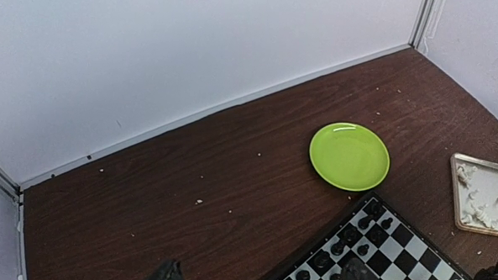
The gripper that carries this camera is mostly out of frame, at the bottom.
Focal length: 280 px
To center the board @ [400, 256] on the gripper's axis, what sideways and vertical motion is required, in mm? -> Right by 211 millimetres, then down by 240 millimetres.
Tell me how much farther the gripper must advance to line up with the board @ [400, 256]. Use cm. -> Around 19.1 centimetres.
